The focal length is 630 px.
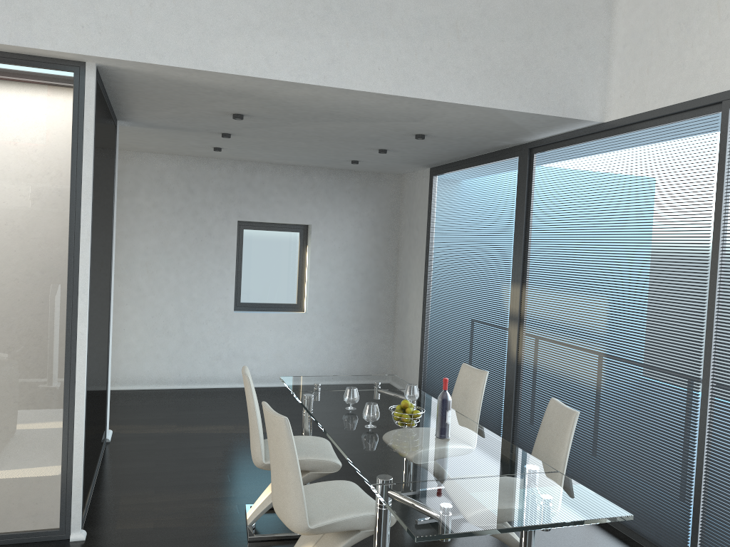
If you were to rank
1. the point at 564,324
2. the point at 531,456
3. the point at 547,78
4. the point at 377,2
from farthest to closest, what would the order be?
the point at 564,324 → the point at 547,78 → the point at 377,2 → the point at 531,456

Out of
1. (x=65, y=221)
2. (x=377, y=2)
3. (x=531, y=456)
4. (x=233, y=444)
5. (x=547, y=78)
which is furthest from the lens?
(x=233, y=444)

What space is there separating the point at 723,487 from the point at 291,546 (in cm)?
239

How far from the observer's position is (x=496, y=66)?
4.11m

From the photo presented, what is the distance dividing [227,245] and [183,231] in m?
0.52

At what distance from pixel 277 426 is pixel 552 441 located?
4.83 ft

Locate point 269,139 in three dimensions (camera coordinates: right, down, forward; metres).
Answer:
(-0.89, -1.23, 5.84)

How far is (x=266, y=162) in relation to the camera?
24.6ft

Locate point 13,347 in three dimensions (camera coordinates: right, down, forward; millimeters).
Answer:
(-1934, 406, 3475)

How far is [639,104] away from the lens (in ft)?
13.3

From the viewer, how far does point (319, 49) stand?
3.75 meters

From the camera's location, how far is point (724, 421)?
132 inches

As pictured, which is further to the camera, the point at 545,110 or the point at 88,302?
the point at 545,110

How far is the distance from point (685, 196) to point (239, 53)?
273 cm

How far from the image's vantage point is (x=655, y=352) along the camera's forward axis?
3.85 metres

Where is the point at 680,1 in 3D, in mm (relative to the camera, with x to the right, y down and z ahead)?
(1880, -1621, 3768)

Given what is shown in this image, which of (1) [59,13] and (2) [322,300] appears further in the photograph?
(2) [322,300]

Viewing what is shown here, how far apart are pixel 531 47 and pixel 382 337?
4.66 meters

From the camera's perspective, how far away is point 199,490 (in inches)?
174

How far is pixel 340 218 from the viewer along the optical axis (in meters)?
7.87

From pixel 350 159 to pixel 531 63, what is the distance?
295 centimetres

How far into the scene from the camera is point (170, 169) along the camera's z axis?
7230 mm

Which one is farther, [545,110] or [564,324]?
[564,324]
